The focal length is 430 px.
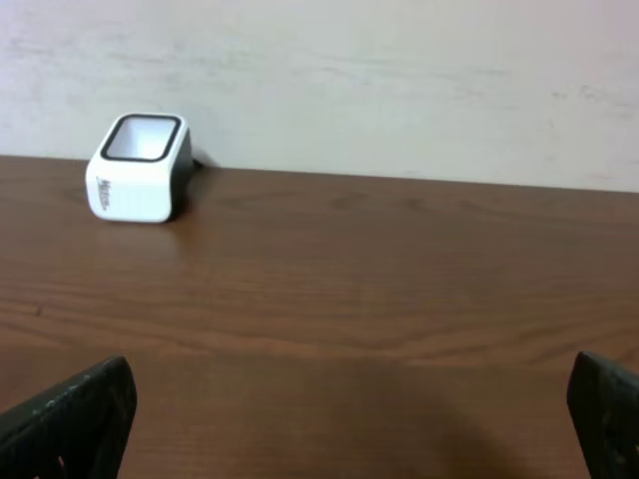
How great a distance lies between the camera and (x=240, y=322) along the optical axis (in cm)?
34.9

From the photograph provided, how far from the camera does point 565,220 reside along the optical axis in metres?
0.51

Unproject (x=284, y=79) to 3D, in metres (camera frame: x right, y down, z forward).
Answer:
(-0.044, -0.203, 0.547)

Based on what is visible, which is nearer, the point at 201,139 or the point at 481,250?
the point at 481,250

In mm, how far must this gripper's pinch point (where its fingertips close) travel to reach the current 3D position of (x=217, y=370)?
233

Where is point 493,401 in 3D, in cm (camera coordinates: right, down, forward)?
(11.9, 11.0, 28.7)

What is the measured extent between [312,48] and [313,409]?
42.1 centimetres

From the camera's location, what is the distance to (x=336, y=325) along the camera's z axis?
0.35m

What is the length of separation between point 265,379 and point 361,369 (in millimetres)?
68

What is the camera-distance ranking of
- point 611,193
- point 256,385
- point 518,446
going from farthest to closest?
1. point 611,193
2. point 256,385
3. point 518,446

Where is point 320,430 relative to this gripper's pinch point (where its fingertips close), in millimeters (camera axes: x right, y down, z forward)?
(-5, 84, 173)

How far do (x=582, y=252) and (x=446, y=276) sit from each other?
0.17 meters

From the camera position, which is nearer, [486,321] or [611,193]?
[486,321]

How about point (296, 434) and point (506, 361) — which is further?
point (506, 361)

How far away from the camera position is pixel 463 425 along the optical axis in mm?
272

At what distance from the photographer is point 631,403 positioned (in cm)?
7.1

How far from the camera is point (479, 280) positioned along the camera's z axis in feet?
1.33

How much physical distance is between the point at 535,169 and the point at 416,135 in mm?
178

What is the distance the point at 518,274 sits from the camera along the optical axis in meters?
0.41

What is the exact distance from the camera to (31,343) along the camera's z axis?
1.071ft

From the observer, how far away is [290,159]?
60.3 centimetres

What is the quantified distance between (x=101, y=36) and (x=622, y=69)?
0.64m

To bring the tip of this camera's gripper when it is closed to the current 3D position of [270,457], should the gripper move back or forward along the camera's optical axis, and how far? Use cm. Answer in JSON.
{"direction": "forward", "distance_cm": 15.9}

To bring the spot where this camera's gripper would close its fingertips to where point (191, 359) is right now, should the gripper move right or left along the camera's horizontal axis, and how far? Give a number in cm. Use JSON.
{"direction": "left", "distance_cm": 9.7}

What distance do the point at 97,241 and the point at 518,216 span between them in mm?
474

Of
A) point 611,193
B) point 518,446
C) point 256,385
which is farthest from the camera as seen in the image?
point 611,193

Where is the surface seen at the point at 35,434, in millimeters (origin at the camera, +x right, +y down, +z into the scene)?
(-44, 30, 69)
